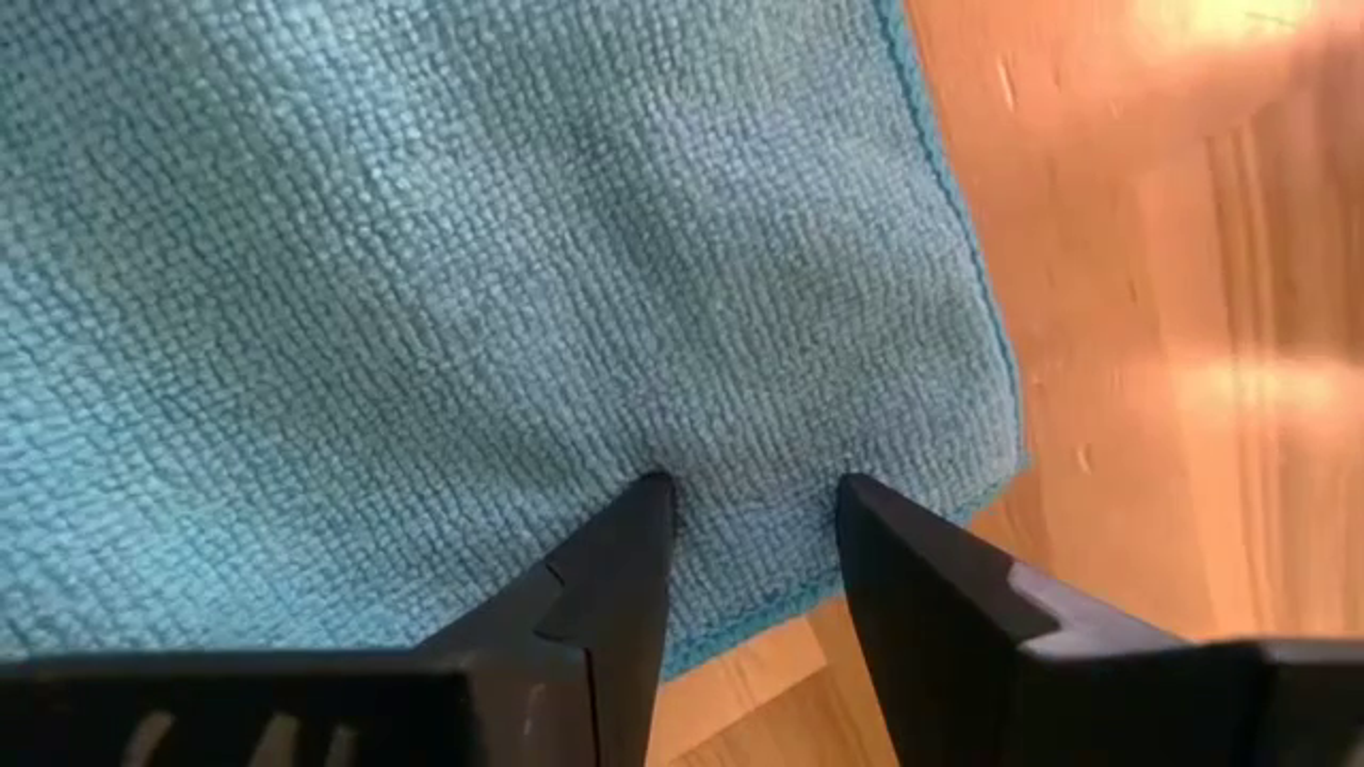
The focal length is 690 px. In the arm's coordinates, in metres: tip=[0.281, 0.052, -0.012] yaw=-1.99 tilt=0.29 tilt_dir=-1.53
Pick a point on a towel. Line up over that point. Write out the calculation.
Towel: at (461, 256)
Going straight down, the gripper lands at: (754, 503)
Offset right in the image ≈ -0.043 m
Offset up in the image ≈ 0.039 m
Image right, in the arm's axes = (cos(yaw), sin(yaw)) = (cos(-1.99), sin(-1.99)) = (-0.407, -0.913)
Image up, in the arm's axes = (-sin(yaw), cos(yaw)) = (0.913, -0.407)
Move = offset right * image right + offset up * image up = -0.043 * (-0.407, -0.913) + 0.039 * (0.913, -0.407) = (0.053, 0.023) m
Target = tip + move = (0.281, 0.052) + (0.053, 0.023) = (0.334, 0.075) m
Length of the move = sqrt(0.053^2 + 0.023^2) = 0.058 m
Lined up already (within 0.02 m)? 0.058 >= 0.02, so no
